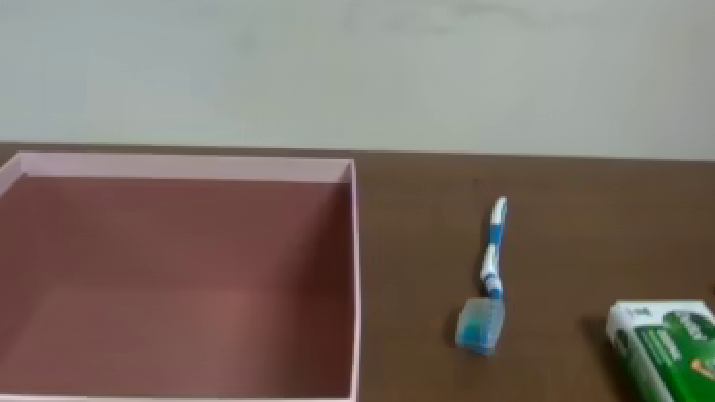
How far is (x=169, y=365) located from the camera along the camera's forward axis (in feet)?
1.173

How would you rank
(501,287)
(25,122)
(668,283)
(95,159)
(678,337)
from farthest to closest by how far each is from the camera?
(25,122) > (668,283) > (501,287) > (95,159) > (678,337)

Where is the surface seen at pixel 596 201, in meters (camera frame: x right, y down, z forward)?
(0.197, 0.000, 0.556)

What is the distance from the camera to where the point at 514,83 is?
605 millimetres

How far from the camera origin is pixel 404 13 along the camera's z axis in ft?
1.889

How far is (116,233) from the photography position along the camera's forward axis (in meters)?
0.398

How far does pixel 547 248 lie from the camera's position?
0.483 meters

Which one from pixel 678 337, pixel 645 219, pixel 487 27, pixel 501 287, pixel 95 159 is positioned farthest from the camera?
pixel 487 27

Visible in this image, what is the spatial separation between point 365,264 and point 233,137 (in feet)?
0.774

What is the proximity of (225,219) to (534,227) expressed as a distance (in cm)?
24.1

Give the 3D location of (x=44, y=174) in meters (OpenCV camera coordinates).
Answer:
(-0.177, -0.015, 0.375)

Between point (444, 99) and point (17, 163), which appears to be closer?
point (17, 163)

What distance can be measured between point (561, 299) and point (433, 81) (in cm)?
25.4

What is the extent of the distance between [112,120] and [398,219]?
0.966ft

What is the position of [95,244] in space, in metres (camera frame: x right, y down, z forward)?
(-0.159, 0.027, 0.402)

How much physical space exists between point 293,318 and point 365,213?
145 millimetres

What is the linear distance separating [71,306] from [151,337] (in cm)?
6.1

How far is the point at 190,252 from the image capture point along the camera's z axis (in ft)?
1.330

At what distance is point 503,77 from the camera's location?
23.72 inches

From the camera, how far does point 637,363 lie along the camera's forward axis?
34.3cm

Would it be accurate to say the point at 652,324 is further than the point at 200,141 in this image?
No

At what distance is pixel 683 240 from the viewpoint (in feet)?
1.641

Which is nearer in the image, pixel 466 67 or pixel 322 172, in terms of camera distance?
pixel 322 172
